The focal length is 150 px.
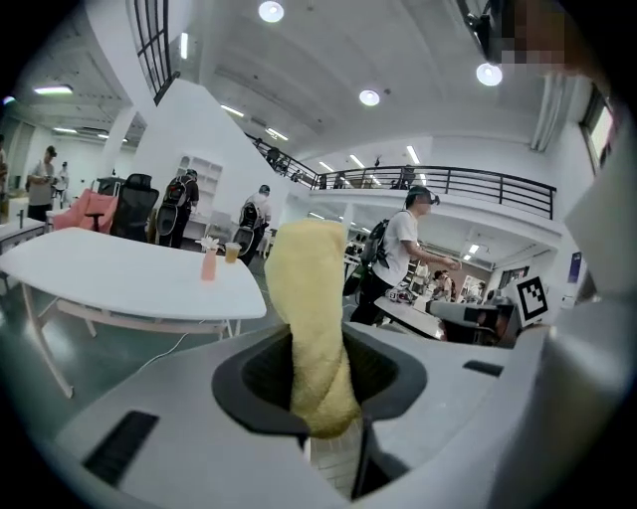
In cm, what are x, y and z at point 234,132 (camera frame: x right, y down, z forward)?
(-187.0, -263.2, 257.7)

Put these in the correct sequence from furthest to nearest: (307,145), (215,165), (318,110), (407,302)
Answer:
(307,145)
(318,110)
(215,165)
(407,302)

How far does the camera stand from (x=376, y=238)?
1270 mm

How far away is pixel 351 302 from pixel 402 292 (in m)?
1.795

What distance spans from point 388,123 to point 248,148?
14.890 ft

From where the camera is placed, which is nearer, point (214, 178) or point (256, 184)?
point (214, 178)

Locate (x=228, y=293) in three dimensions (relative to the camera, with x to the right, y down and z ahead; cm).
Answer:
(-32.5, 16.1, 48.5)

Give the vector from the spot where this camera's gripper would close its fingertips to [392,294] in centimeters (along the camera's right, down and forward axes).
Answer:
(62.2, 32.8, 104.1)

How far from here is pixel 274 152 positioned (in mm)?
4875

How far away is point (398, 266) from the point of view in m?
1.200

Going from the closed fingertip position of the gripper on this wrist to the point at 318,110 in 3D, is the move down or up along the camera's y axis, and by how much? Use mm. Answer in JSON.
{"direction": "up", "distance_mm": 5422}

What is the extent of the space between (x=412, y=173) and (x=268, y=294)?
4689mm

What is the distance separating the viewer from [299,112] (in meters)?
4.815

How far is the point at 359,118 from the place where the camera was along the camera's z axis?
14.044 ft

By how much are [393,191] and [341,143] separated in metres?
3.802

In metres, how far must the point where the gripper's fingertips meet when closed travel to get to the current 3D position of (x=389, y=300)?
1.225

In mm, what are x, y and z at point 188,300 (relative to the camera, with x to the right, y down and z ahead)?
(-391, 156, 355)

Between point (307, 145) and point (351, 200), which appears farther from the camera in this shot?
point (307, 145)

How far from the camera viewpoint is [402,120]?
11.491 ft

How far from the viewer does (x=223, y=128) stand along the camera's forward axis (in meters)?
2.379

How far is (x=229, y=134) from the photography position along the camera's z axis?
2523mm

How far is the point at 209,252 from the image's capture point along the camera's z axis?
51.5 cm

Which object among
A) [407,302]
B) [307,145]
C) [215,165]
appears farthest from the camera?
[307,145]

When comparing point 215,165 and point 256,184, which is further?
point 256,184

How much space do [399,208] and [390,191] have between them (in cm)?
53.3

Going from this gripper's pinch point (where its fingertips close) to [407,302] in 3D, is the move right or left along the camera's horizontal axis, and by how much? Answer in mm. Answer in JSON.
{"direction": "right", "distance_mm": 758}

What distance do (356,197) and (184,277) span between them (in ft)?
15.770
